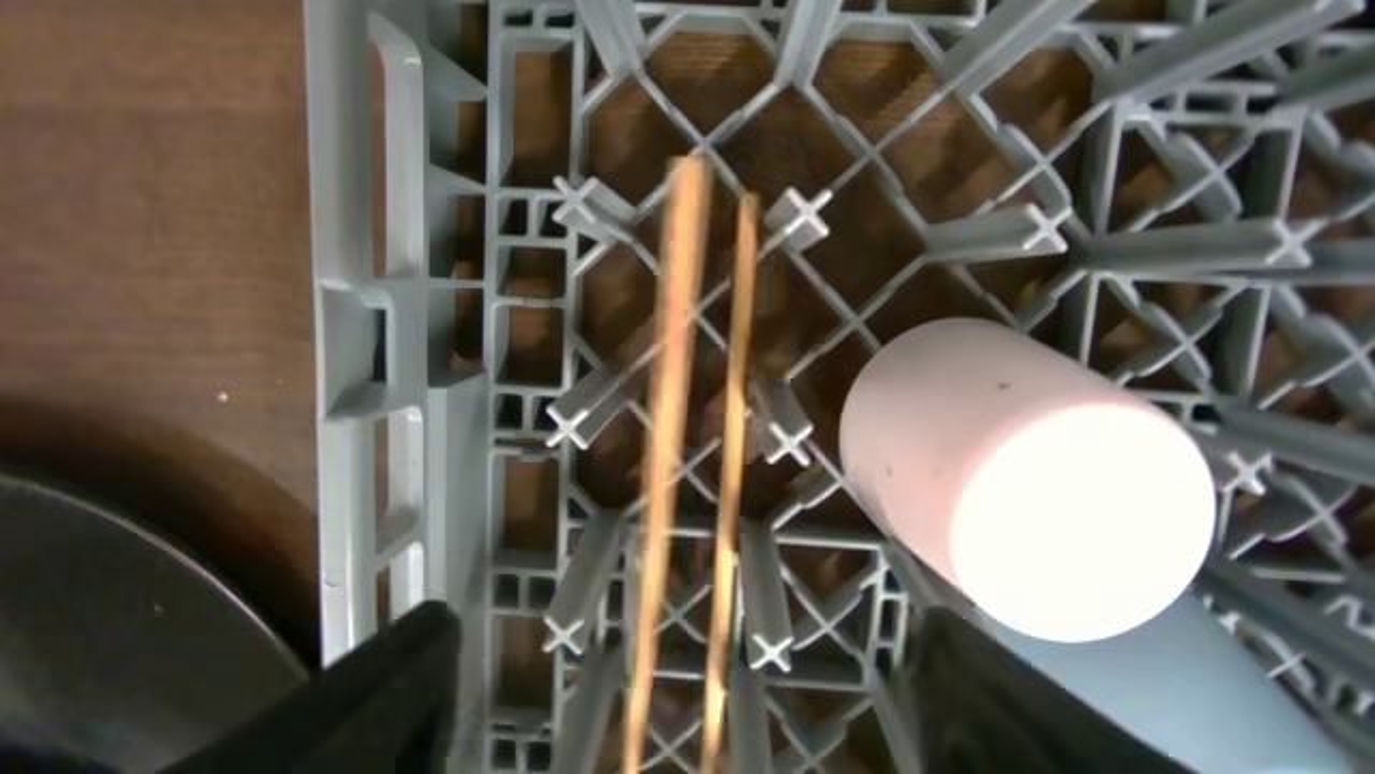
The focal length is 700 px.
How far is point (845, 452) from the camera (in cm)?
21.9
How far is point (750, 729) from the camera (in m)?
0.222
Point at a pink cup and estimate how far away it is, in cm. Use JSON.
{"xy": [1028, 474], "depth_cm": 14.7}
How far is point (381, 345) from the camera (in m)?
0.181
